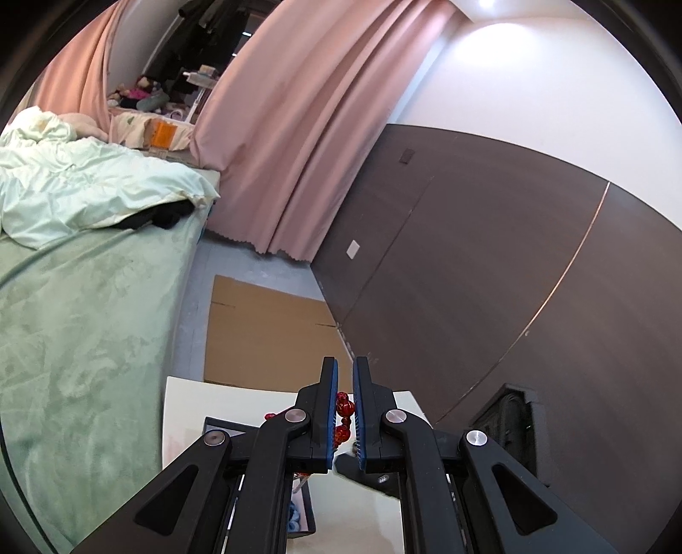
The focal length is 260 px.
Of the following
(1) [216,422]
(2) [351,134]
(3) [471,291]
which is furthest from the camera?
(2) [351,134]

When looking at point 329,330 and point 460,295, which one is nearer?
point 460,295

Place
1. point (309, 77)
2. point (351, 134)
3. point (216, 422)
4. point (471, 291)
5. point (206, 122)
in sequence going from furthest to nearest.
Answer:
point (351, 134) → point (309, 77) → point (206, 122) → point (471, 291) → point (216, 422)

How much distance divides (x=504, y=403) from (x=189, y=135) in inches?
68.02

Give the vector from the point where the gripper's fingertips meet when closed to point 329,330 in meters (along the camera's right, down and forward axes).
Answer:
(-0.074, 0.145, 1.246)

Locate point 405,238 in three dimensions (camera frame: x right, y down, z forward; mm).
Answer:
(277, -256, 1137)

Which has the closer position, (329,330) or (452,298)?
(452,298)

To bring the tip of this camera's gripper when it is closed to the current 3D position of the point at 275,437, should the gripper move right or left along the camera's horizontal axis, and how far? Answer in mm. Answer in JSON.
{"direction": "left", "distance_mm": 19}

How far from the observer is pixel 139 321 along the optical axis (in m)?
0.314

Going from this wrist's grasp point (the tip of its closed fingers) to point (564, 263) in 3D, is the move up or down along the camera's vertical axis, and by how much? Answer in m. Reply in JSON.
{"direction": "up", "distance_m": 0.127}

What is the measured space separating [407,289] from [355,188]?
0.894 metres

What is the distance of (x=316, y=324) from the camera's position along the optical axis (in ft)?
4.437

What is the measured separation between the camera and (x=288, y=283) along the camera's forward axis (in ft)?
5.178

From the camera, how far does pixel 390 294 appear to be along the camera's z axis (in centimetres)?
114.4

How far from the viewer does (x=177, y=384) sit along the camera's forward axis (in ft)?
0.904

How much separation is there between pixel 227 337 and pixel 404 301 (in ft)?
2.418

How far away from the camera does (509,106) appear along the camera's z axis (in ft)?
2.408

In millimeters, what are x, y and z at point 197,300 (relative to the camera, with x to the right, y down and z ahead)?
(-650, 19, 1045)

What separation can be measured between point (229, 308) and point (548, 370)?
1.236 meters

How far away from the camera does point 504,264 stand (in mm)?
717

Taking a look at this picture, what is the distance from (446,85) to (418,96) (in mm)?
231

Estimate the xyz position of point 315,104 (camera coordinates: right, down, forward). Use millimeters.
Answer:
(-160, -1094, 1201)

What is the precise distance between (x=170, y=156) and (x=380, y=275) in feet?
4.487

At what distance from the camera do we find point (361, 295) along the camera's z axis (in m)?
1.314

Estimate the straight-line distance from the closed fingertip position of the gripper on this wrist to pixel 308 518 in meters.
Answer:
0.179

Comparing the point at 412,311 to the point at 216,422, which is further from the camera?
the point at 412,311

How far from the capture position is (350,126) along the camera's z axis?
1343mm
